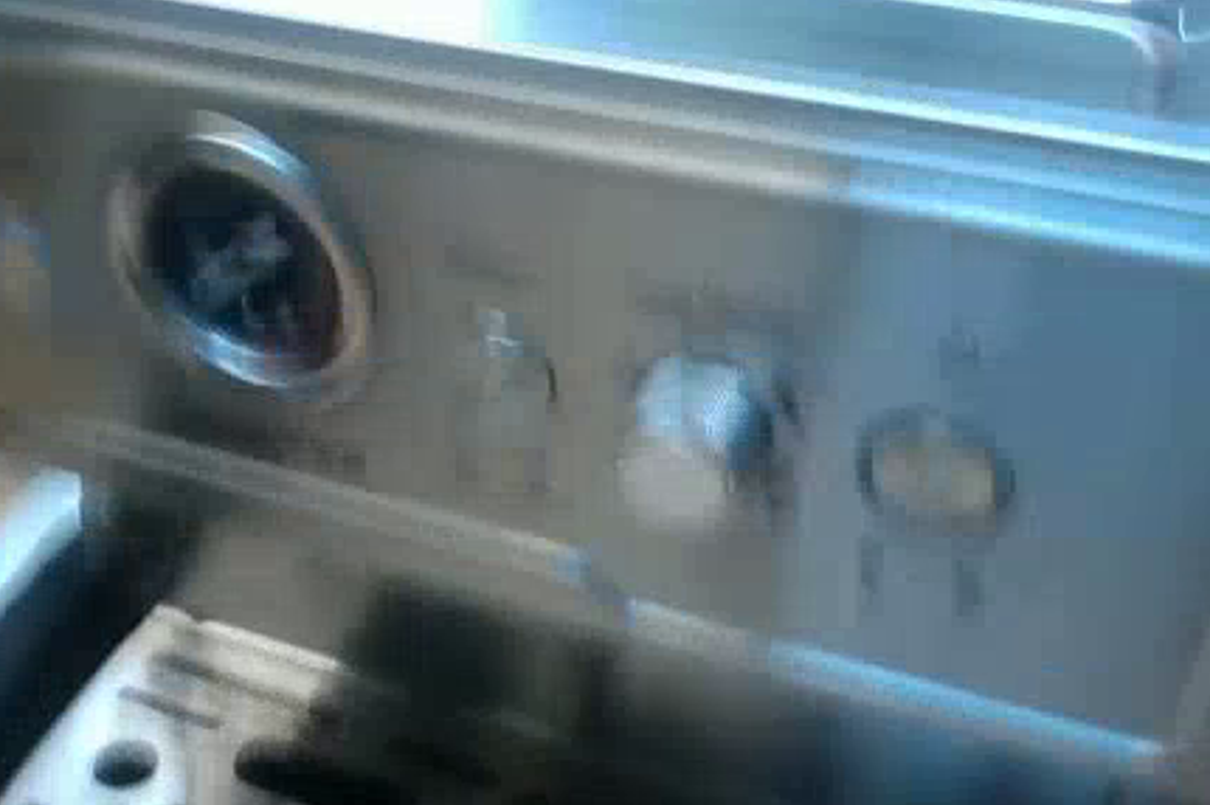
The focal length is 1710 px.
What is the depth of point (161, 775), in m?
0.483
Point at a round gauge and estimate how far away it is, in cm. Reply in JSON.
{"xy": [237, 260], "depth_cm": 24.8}
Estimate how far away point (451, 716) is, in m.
0.486
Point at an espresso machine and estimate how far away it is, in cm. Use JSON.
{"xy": [682, 401], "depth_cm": 22.1}
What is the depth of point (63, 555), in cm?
33.7
